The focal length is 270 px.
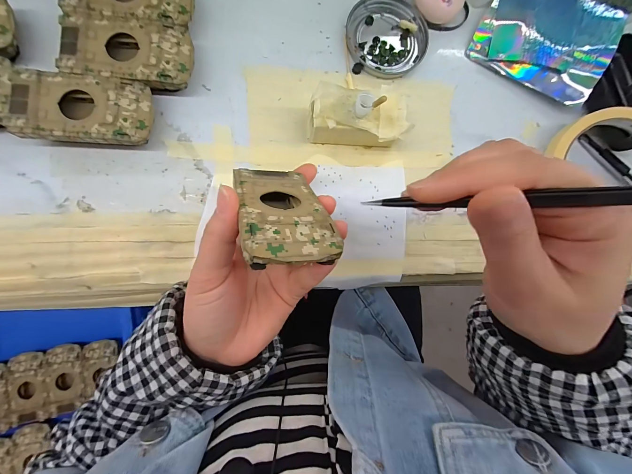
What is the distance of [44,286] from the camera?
8.50 inches

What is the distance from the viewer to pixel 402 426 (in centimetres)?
18.4

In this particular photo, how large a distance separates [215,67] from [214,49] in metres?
0.016

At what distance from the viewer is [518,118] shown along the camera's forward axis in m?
0.278

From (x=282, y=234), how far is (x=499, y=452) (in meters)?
0.185

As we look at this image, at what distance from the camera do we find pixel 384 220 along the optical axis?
0.831 feet

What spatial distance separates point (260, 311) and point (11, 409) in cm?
49.5

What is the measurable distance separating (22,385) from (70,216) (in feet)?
1.230

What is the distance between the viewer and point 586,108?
271mm

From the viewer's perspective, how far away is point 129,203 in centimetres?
23.0

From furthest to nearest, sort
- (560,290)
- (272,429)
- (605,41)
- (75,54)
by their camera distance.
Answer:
1. (605,41)
2. (75,54)
3. (272,429)
4. (560,290)

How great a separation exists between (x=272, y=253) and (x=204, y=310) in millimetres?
71

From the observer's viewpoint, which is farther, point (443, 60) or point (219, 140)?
point (443, 60)

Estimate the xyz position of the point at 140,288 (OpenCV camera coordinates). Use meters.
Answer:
(-0.143, 0.042, 0.222)

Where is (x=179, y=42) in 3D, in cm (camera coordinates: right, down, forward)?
(-11.3, -16.0, 22.4)

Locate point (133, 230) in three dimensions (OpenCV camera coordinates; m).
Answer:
(-0.151, -0.006, 0.226)

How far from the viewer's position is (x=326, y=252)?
0.432ft

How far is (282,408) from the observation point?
19.5 centimetres

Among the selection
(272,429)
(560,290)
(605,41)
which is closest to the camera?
(560,290)

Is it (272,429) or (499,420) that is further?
(499,420)

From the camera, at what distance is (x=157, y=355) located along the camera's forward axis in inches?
6.55

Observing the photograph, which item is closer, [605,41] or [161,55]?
[161,55]

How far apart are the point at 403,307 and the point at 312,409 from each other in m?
0.275
